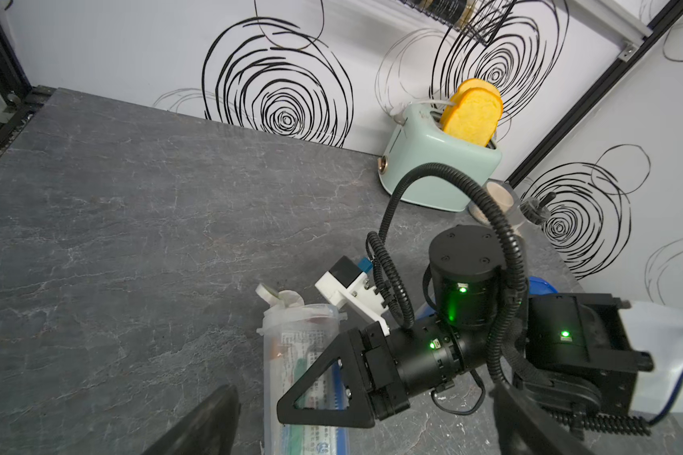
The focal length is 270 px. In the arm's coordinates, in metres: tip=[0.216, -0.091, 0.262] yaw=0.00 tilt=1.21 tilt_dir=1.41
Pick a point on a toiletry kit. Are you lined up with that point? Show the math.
Toiletry kit: at (308, 444)
Going straight down, the gripper lands at: (284, 446)
Gap right in the picture ≈ 0.016 m
Gap up in the picture ≈ 0.001 m
Picture right, in the arm's axes = (cos(yaw), sin(yaw)) = (cos(0.00), sin(0.00)) = (1.000, 0.000)
Picture up, in the arm's axes = (-sin(yaw), cos(yaw)) = (0.000, 1.000)
Move = gap right × picture right + gap up × picture up = 0.016 × (1.000, 0.000) + 0.001 × (0.000, 1.000) = (0.016, 0.001) m
Goal = tip + move = (0.216, -0.091) + (0.016, 0.001) = (0.232, -0.090) m
Length of the move = √(0.016² + 0.001²) = 0.016 m
Lined up (within 0.02 m)? 0.016 < 0.02, so yes
